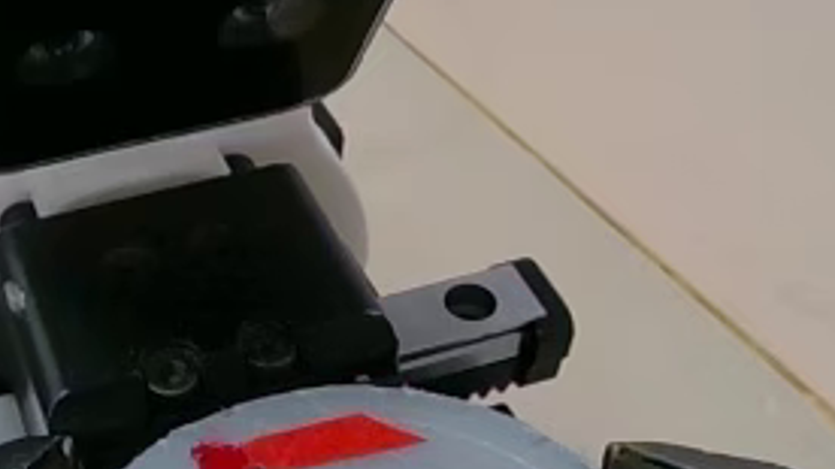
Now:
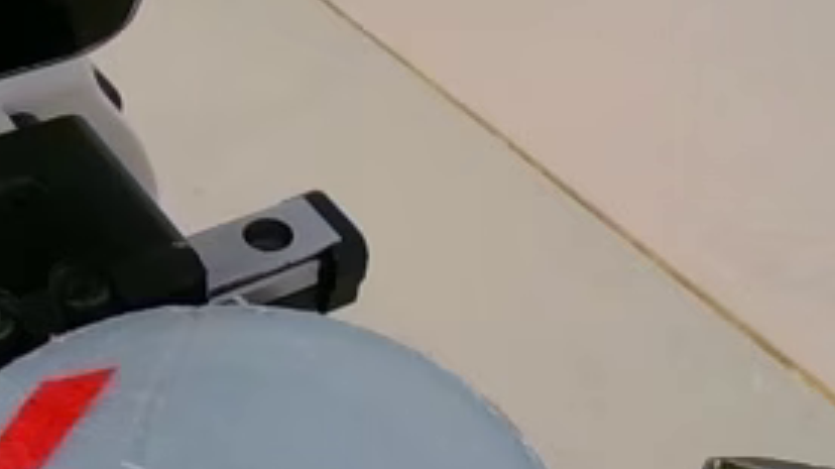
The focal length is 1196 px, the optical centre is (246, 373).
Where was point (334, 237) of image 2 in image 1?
[539, 311]
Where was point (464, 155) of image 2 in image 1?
[623, 179]
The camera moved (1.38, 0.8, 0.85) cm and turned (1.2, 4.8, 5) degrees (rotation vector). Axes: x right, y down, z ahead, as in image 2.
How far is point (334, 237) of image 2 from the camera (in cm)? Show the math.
Match in image 1: (539, 311)
Lens distortion: small
With the camera's turn undone = (539, 311) rotated by (-1.2, -4.8, -5) degrees = (429, 316)
Shift in x = 429 - 334 = 95 px
Pixels from centre = 429 - 246 = 183 px
Depth = (focal length · move right - pixels from centre · move ahead) / shift = (1196 · 1.38 - 183 · 0.85) / 95 = (1650.48 - 155.55) / 95 = 1494.93 / 95 = 15.7 cm
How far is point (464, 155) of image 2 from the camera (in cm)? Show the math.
Match in image 1: (623, 179)
Lens distortion: small
With the camera's turn undone = (623, 179) rotated by (-1.2, -4.8, -5) degrees = (498, 182)
Shift in x = 498 - 464 = 34 px
Pixels from centre = 498 - 246 = 252 px
Depth = (focal length · move right - pixels from centre · move ahead) / shift = (1196 · 1.38 - 252 · 0.85) / 34 = (1650.48 - 214.2) / 34 = 1436.28 / 34 = 42.2 cm
